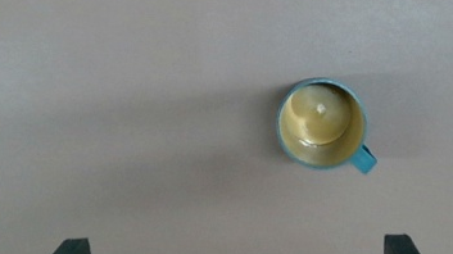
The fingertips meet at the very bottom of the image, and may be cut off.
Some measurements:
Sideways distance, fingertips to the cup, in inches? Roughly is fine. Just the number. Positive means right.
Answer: +3
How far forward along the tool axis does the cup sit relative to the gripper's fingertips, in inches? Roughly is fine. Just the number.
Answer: 15
